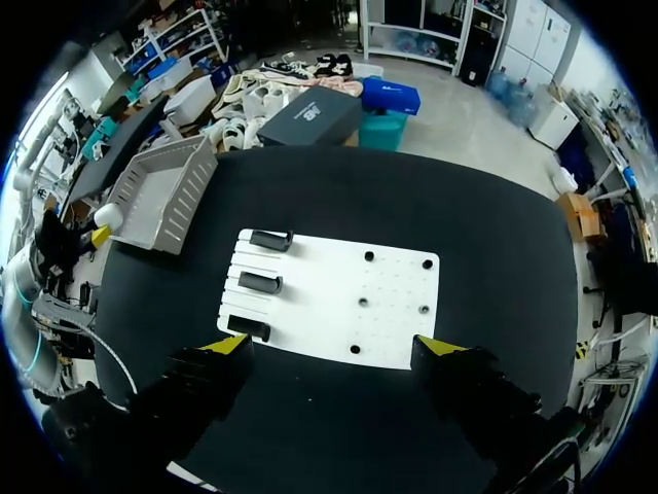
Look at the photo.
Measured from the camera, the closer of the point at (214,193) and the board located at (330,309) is the board located at (330,309).
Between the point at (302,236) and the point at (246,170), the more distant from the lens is the point at (246,170).
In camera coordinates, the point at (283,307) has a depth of 10.9 in.
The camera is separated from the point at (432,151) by 50.5 in.
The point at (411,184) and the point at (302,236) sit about 7.7 in from each other.
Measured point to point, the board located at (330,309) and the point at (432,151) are 58.2 in apart.
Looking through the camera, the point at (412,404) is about 9.0 in away.
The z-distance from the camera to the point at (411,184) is 12.9 in.
